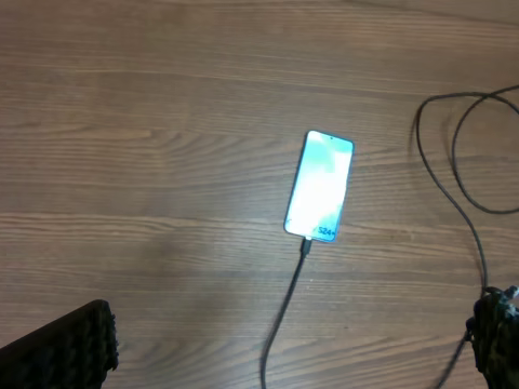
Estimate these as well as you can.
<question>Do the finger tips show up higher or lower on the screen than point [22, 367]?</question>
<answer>higher</answer>
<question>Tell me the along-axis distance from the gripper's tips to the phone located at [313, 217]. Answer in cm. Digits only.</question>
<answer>36.9</answer>
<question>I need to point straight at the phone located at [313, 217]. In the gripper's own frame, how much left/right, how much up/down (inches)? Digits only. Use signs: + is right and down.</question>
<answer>(1.6, 7.1)</answer>
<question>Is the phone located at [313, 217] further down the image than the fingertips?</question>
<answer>no</answer>
